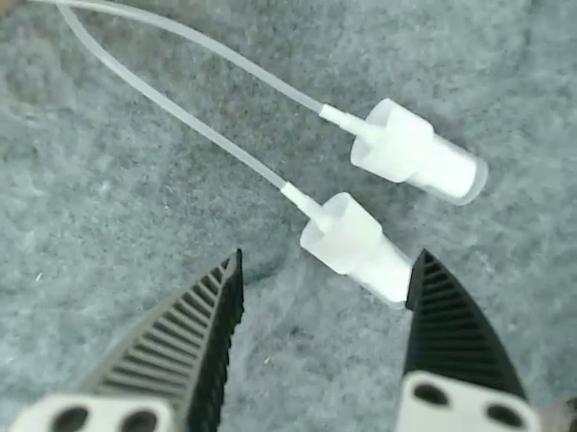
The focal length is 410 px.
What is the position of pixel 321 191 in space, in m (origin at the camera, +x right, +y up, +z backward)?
(0.011, 0.011, -0.138)

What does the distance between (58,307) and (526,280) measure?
169mm

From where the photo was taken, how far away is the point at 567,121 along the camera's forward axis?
0.135 metres

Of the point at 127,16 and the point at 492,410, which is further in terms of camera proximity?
the point at 127,16

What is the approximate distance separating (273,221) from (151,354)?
6.3 centimetres

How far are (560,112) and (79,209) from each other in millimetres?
163

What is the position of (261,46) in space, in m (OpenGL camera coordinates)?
(-0.008, 0.055, -0.126)

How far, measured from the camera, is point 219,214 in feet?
0.454

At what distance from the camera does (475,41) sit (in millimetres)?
128

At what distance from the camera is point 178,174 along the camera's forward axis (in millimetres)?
135

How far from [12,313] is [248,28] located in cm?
12.8

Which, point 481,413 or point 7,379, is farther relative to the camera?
point 7,379

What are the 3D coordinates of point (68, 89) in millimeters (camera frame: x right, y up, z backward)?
(-69, 42, -128)

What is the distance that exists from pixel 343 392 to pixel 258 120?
0.106m

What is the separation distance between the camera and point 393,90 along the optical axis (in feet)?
0.429

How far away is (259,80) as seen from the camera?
128mm

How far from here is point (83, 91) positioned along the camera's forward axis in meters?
0.128

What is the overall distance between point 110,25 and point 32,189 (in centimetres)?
5.9

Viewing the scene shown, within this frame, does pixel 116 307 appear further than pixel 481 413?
Yes

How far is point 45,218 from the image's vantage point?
13.8cm

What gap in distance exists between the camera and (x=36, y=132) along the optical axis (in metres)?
0.131
